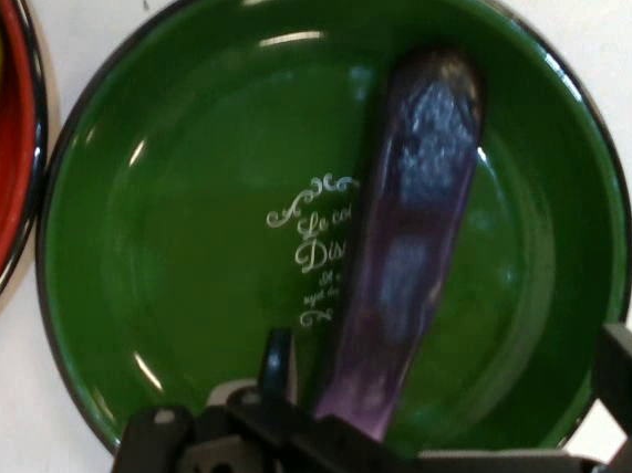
viewer distance to the eggplant near (410, 240)	252 mm
the green plate near (184, 240) depth estimate	281 mm
the green plate near (184, 240) / the eggplant near (410, 240) distance	95 mm
the surface at (140, 42) observed depth	244 mm
